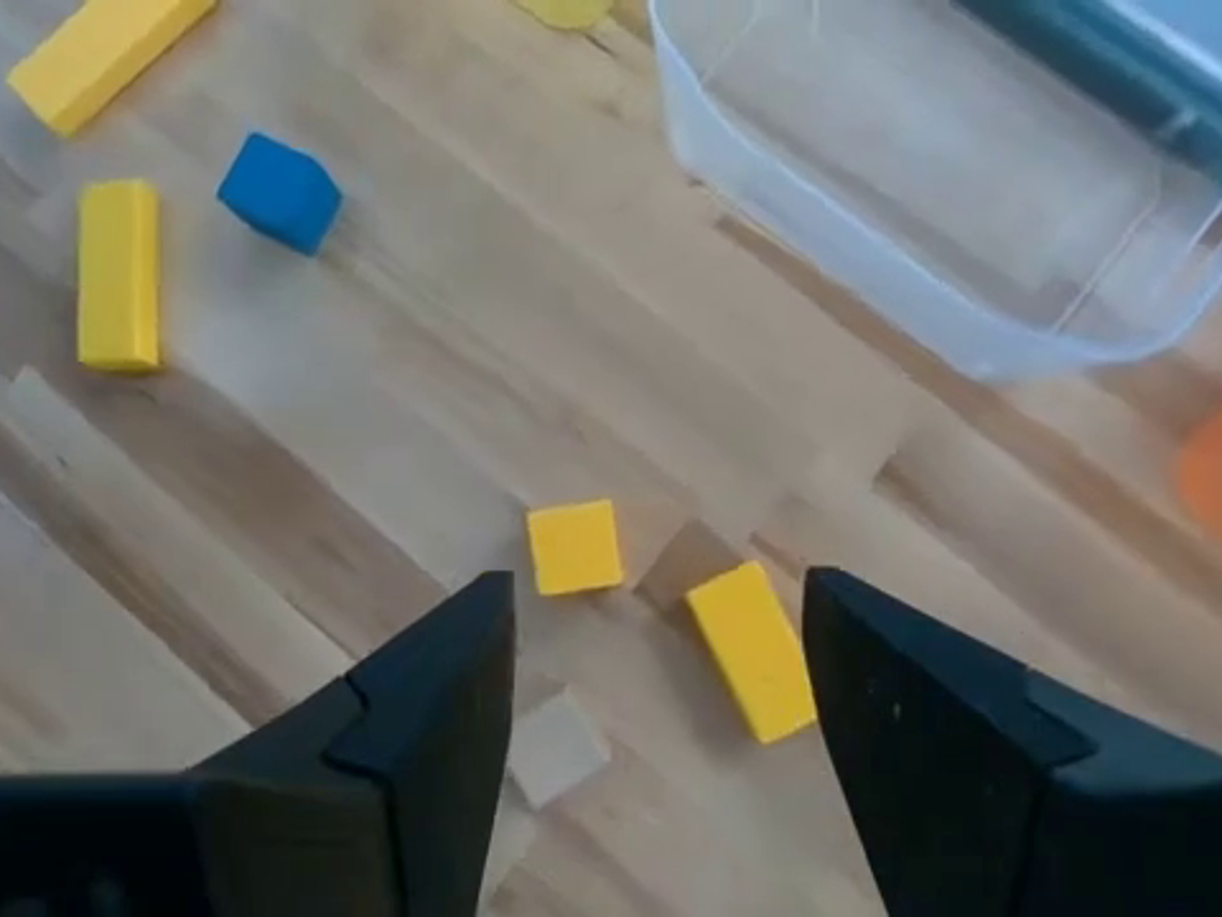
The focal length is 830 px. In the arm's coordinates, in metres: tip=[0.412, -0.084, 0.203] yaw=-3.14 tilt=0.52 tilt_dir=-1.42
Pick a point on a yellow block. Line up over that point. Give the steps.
Yellow block: at (737, 607)
Spot straight below the gripper: (667, 595)
Error right in the image ≈ 0.025 m
Error up in the image ≈ -0.004 m
Image right, in the arm's axes = (cos(yaw), sin(yaw)) = (cos(-3.14), sin(-3.14)) = (-1.000, -0.002)
Image up, in the arm's axes = (-sin(yaw), cos(yaw)) = (0.002, -1.000)
Move = error right * image right + error up * image up = 0.025 * (-1.000, -0.002) + (-0.004) * (0.002, -1.000) = (-0.025, 0.004) m
Target = tip + move = (0.412, -0.084) + (-0.025, 0.004) = (0.387, -0.080) m
Length of the move = sqrt((-0.025)^2 + 0.004^2) = 0.025 m
Lined up already (within 0.02 m)? 0.025 >= 0.02, so no
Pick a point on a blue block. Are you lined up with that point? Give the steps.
Blue block: at (278, 192)
Spot straight below the gripper: (667, 595)
Error right in the image ≈ -0.147 m
Error up in the image ≈ 0.151 m
Image right, in the arm's axes = (cos(yaw), sin(yaw)) = (cos(-3.14), sin(-3.14)) = (-1.000, -0.002)
Image up, in the arm's axes = (-sin(yaw), cos(yaw)) = (0.002, -1.000)
Move = error right * image right + error up * image up = -0.147 * (-1.000, -0.002) + 0.151 * (0.002, -1.000) = (0.147, -0.151) m
Target = tip + move = (0.412, -0.084) + (0.147, -0.151) = (0.559, -0.235) m
Length of the move = sqrt(0.147^2 + (-0.151)^2) = 0.211 m
Lined up (within 0.02 m)? 0.211 >= 0.02, so no
